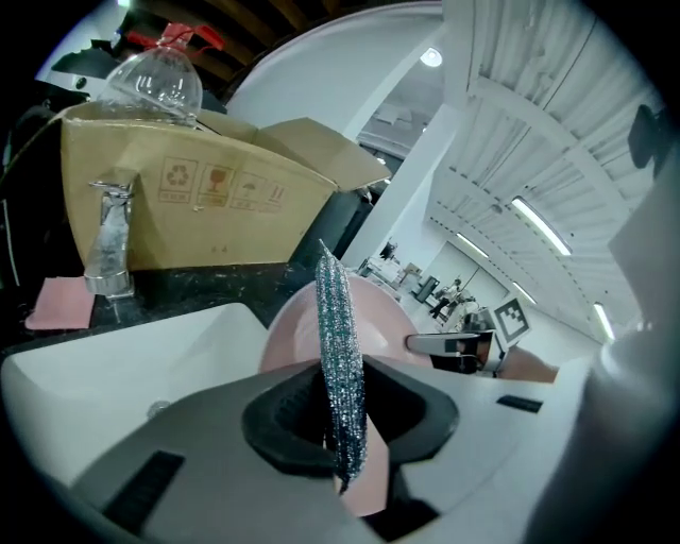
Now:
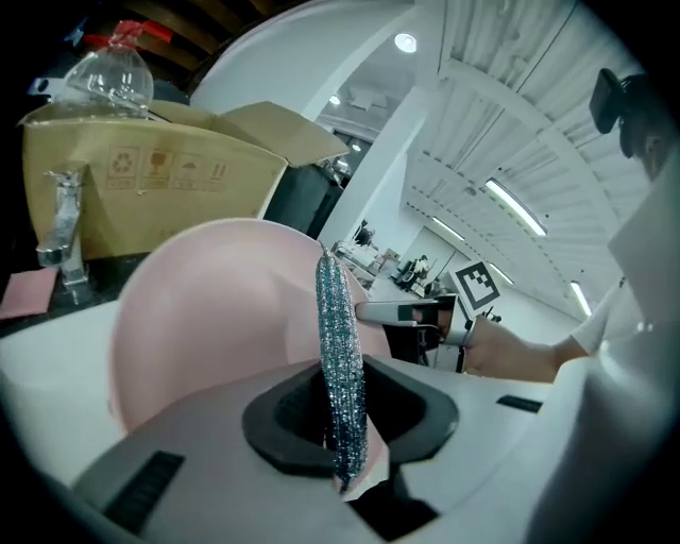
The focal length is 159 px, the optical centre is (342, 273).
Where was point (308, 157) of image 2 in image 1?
[356, 182]
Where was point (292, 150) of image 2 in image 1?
[338, 173]
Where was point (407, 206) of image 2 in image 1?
[431, 221]
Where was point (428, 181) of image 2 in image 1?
[453, 196]
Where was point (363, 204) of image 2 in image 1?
[393, 222]
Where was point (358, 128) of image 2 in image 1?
[384, 141]
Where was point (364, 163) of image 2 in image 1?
[395, 180]
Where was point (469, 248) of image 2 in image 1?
[492, 265]
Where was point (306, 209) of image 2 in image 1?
[338, 226]
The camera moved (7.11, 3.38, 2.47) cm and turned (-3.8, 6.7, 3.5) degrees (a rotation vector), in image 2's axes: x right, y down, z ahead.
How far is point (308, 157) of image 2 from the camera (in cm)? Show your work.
In image 1: (356, 182)
Lens distortion: too large to triangulate
Estimated depth ~ 40.9 cm
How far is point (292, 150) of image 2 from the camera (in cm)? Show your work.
In image 1: (338, 173)
Lens distortion: too large to triangulate
Estimated depth ~ 40.4 cm
